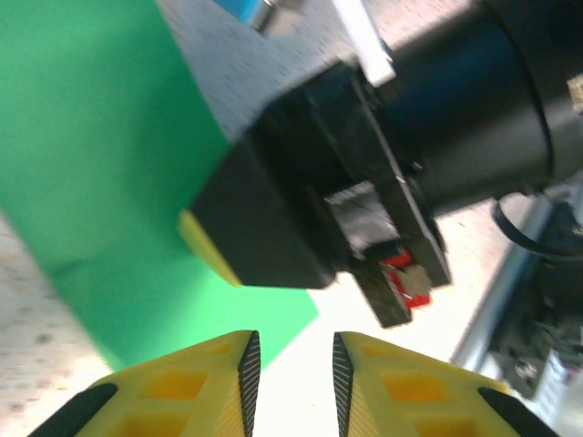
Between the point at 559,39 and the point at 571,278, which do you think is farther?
the point at 571,278

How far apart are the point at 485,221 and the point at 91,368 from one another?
0.955ft

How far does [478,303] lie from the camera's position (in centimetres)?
27.7

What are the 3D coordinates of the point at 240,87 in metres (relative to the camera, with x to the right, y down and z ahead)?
(-0.027, -0.068, 0.183)

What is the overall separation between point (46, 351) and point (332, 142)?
0.130 metres

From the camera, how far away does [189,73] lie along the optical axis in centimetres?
16.9

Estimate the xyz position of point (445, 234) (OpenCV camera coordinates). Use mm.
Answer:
(115, 12, 263)

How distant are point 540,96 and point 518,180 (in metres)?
0.023

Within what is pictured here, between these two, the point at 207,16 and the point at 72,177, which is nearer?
the point at 72,177

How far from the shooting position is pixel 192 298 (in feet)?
0.522

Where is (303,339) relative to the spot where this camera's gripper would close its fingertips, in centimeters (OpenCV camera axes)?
(0.5, 3.0, 9.5)

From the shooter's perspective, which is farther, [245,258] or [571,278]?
[571,278]

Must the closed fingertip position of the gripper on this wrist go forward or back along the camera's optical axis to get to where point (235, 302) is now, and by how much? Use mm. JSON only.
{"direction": "forward", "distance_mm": 77}

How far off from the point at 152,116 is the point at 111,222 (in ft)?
0.166

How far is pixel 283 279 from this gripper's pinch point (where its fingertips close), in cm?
3.4

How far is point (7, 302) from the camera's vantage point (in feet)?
0.408

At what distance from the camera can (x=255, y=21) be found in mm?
101

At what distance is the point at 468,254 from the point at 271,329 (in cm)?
18.0

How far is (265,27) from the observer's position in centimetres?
10.6

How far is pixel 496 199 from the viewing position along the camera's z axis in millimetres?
104

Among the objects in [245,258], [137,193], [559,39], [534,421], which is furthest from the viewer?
[137,193]

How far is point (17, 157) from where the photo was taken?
13.0 centimetres

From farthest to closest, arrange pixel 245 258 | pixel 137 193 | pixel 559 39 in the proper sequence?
pixel 137 193 > pixel 245 258 > pixel 559 39

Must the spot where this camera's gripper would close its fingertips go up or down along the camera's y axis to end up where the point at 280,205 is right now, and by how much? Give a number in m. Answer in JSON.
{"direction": "up", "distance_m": 0.038}

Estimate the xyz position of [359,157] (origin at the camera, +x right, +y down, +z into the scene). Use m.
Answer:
(0.014, -0.013, 0.075)

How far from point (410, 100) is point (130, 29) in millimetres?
132

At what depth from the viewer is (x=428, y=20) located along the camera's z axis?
0.281 m
